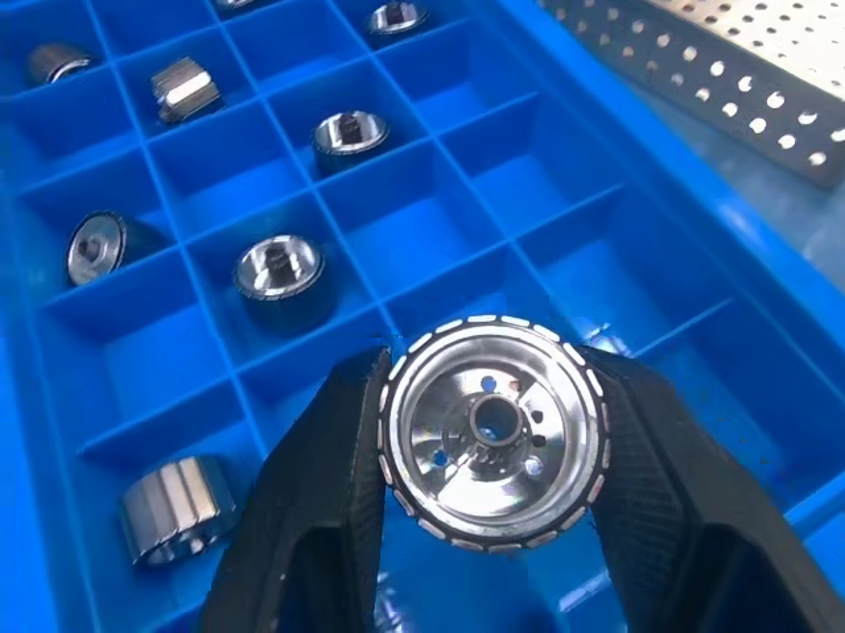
Edge to edge, the metal roller at pixel (491, 427) spans 3.6 cm.
Judging by eye, the metal roller at pixel (491, 427) is 8.4 cm from the camera.
